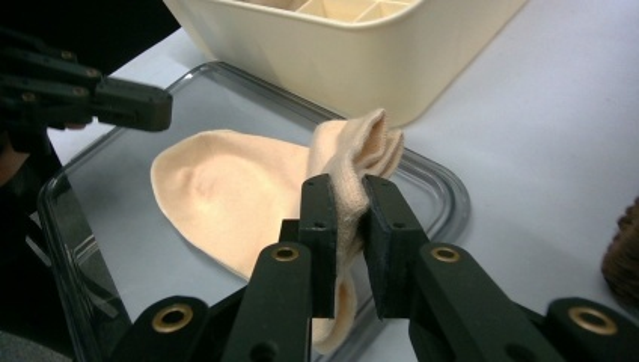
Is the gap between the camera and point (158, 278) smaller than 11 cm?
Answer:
Nope.
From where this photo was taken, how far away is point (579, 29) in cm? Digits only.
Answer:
21.2
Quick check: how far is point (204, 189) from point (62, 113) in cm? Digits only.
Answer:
8.6
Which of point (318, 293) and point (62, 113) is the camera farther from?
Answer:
point (62, 113)
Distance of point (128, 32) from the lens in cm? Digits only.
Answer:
48.0
